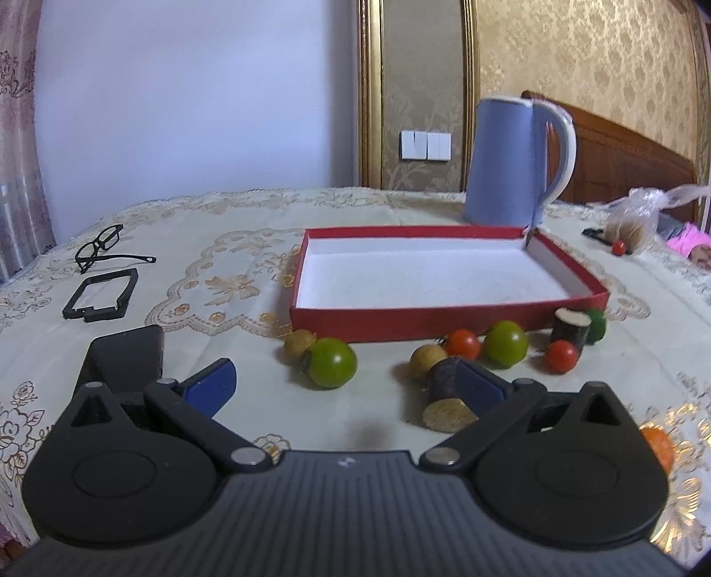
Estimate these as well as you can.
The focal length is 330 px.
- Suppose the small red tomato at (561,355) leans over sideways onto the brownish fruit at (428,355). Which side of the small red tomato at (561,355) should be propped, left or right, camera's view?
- left
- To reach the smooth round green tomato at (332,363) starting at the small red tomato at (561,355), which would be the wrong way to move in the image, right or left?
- right
